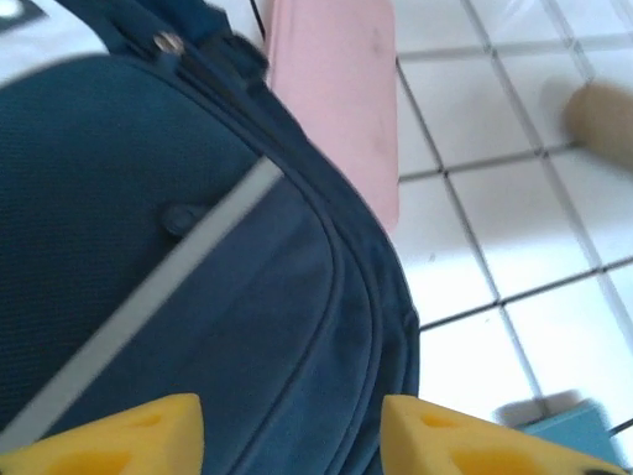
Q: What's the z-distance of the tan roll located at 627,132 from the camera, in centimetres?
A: Looking through the camera, the tan roll located at 627,132 is about 41.1 centimetres away.
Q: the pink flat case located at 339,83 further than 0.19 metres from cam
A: Yes.
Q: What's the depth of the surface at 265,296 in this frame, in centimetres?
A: The surface at 265,296 is at a depth of 18.2 centimetres.
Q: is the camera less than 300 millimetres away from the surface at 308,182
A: Yes.
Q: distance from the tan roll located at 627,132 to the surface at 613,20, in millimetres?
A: The distance separating the tan roll located at 627,132 and the surface at 613,20 is roughly 168 millimetres.
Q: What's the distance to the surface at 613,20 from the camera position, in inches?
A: Measured from the camera, the surface at 613,20 is 19.9 inches away.
